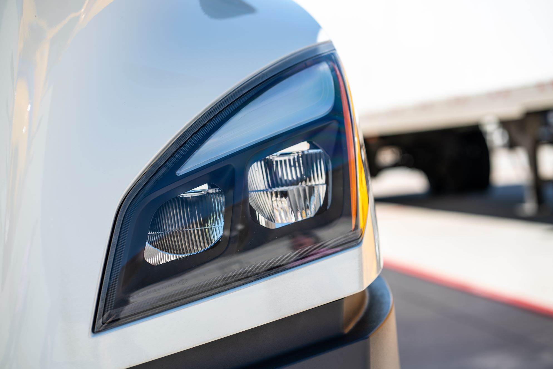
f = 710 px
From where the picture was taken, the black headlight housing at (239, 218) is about 1.189 m away.
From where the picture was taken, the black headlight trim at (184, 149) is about 1.161 m away.
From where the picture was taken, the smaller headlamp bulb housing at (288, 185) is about 1.202 m away.
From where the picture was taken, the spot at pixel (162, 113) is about 1.155 m away.
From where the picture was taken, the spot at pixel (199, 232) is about 1.197 m away.
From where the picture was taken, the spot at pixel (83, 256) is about 1.132 m away.
